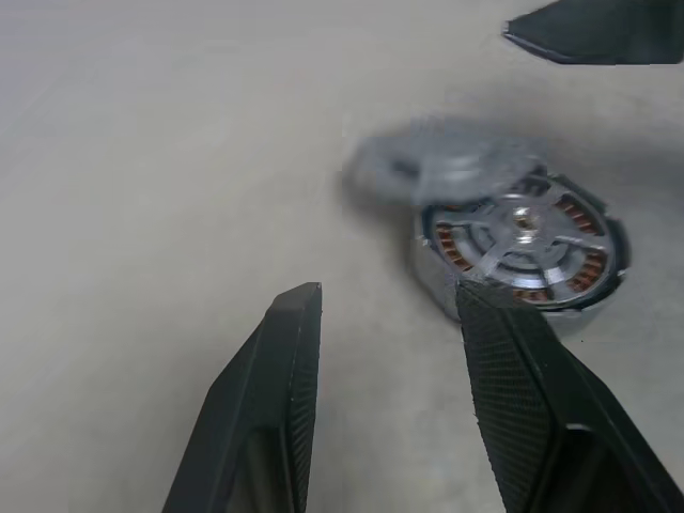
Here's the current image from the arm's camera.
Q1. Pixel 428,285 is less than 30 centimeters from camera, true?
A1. yes

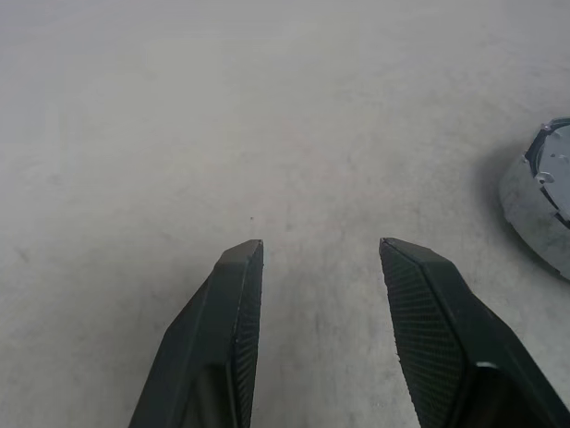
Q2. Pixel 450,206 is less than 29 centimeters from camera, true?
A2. yes

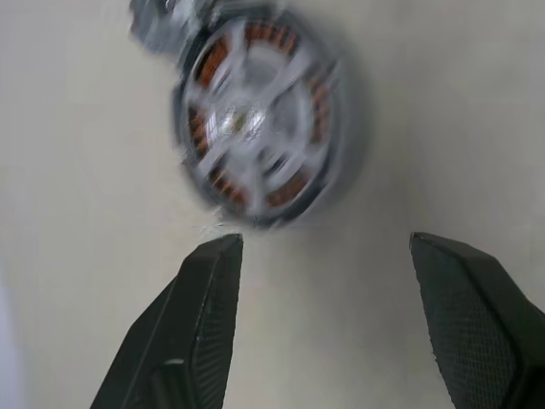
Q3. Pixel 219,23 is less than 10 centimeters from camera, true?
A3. no

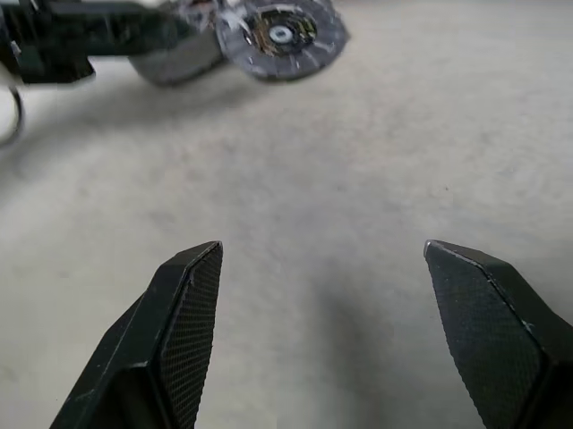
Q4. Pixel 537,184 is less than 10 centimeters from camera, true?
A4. no

